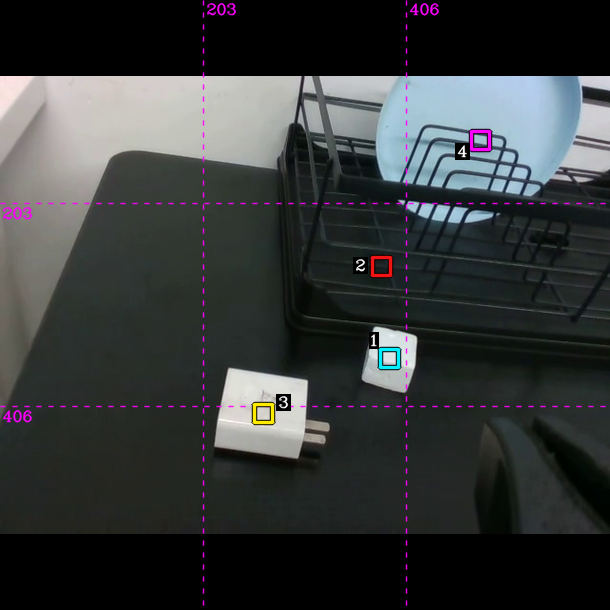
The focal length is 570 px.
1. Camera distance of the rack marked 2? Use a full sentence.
The estimated depth of the rack marked 2 from the camera is 540 millimetres.
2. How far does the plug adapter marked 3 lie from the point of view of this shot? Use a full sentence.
The distance from the camera to the plug adapter marked 3 is 373 millimetres.
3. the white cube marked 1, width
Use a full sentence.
The estimated width of the white cube marked 1 is 38 millimetres.
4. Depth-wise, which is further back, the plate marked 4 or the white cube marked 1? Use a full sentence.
Comparing the white cube marked 1 and the plate marked 4, the more distant object is the plate.
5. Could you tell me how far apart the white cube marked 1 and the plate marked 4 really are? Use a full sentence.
Measured point to point, the white cube marked 1 and the plate marked 4 are 325 millimetres apart.
